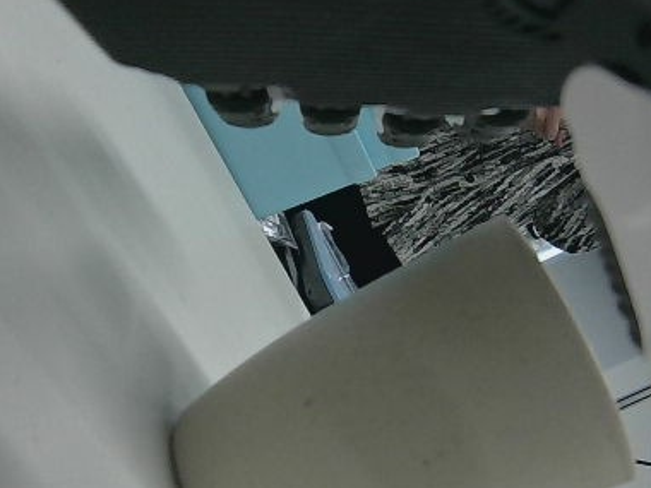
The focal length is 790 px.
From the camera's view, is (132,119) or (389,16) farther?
(132,119)

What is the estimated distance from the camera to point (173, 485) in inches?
7.84

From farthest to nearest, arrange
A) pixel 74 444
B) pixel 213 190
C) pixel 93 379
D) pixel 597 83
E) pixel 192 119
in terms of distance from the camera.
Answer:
pixel 192 119 > pixel 213 190 > pixel 93 379 > pixel 74 444 > pixel 597 83

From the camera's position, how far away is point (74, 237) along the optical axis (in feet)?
0.709

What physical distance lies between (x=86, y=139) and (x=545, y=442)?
178mm

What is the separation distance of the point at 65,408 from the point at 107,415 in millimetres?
18

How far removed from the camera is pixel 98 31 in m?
0.088

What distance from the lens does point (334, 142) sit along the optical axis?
0.527m

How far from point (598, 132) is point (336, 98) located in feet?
0.100

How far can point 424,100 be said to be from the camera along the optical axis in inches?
3.70

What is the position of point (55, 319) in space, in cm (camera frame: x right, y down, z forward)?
(-6.2, 1.7, 18.1)

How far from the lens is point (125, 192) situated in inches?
11.10

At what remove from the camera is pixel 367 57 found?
87 millimetres

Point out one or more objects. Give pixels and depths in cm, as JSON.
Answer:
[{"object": "cup", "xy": [413, 428], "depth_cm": 17.9}]

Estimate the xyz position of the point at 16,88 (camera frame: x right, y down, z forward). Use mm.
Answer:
(-87, -44, 228)

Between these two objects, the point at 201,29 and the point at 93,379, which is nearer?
the point at 201,29

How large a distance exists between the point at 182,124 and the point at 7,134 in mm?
248

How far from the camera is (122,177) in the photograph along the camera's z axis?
0.287 metres
